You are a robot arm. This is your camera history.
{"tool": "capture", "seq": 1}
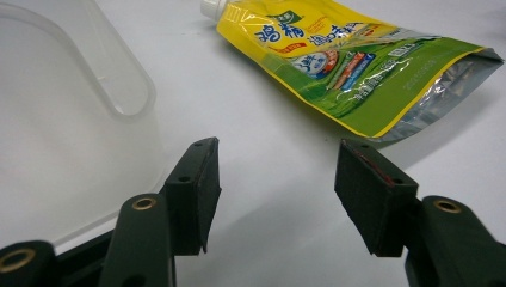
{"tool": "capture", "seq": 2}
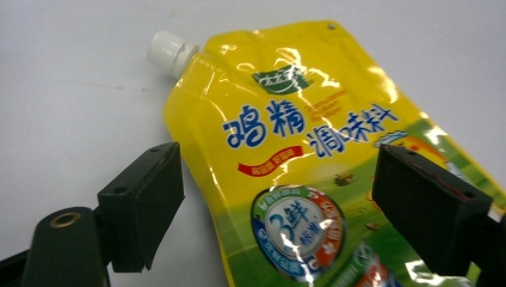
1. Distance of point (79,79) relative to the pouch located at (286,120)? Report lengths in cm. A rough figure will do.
approx 12 cm
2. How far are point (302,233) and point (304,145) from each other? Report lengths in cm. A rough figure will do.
Around 5 cm.
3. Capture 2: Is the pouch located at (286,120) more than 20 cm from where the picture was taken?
No.
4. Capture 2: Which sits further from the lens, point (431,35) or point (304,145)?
I think point (431,35).
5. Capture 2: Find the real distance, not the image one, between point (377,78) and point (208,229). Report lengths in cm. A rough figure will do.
It comes to 15 cm.
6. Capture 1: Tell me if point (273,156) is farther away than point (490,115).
No.
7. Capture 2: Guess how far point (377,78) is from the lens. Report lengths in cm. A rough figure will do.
Point (377,78) sits about 18 cm away.
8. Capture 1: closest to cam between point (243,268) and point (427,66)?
I'd say point (243,268).
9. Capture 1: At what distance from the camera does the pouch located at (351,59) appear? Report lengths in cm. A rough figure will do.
It's 16 cm away.
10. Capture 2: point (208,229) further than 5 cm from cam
Yes.
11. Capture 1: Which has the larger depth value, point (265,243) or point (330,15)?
I think point (330,15).
